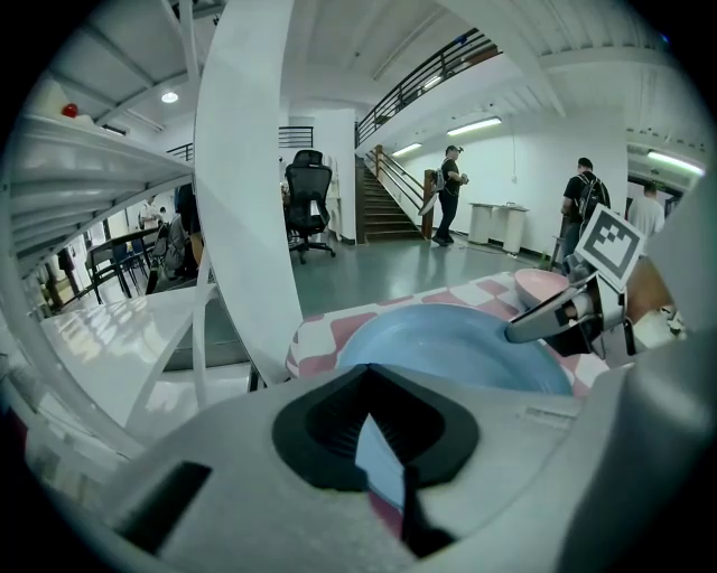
Where along the depth axis is the spot at pixel (381, 159), counting from the camera?
(A) 2.68 m
(B) 3.83 m
=> (B)
Find the distance between the spot at pixel (221, 343) and the camera.
(A) 0.22 m
(B) 0.64 m
(C) 0.13 m
(D) 0.37 m
=> (B)
From the camera, how far is the spot at pixel (347, 288)?
(A) 1.27 m
(B) 0.29 m
(C) 0.61 m
(D) 2.65 m
=> (A)
How far away from the viewer does the spot at pixel (322, 251) sit?
(A) 2.20 m
(B) 3.10 m
=> (A)
Pick the nearer of the spot at pixel (296, 296) and the spot at pixel (222, 235).
(A) the spot at pixel (296, 296)
(B) the spot at pixel (222, 235)
=> (B)
